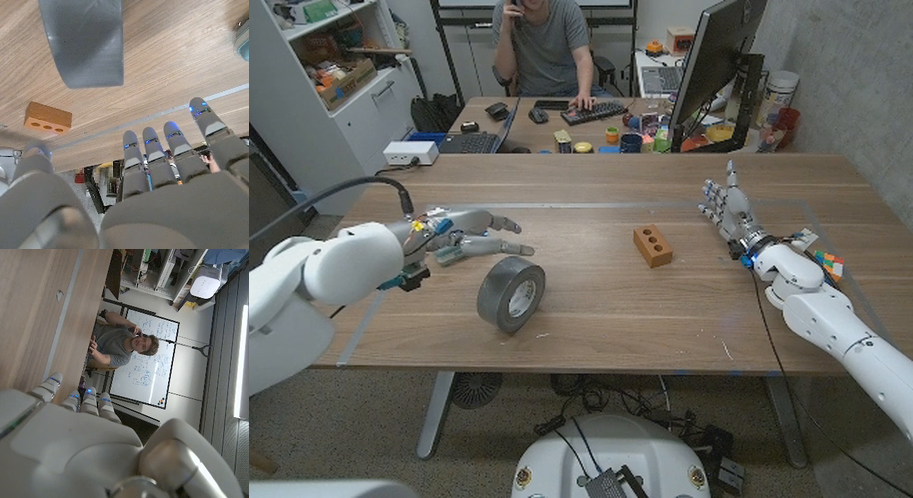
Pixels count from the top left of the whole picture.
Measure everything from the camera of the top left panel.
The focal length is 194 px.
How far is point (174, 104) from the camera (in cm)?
46.0
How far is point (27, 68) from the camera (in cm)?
34.7
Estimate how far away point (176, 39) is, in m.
0.30
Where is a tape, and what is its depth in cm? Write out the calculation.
Location: (82, 21)
Opposite edges: (45, 29), (122, 27)
Size in pixels = sqrt((122 - 45)^2 + (29 - 27)^2) = 77 px
Physical size ≈ 5.1 cm
Depth = focal length * physical size / size in pixels = 194 * 5.1 / 77 = 12.8 cm
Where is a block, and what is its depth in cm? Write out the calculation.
Location: (47, 118)
Opposite edges: (45, 131), (51, 107)
Size in pixels = sqrt((51 - 45)^2 + (131 - 107)^2) = 25 px
Physical size ≈ 5.9 cm
Depth = focal length * physical size / size in pixels = 194 * 5.9 / 25 = 45.8 cm
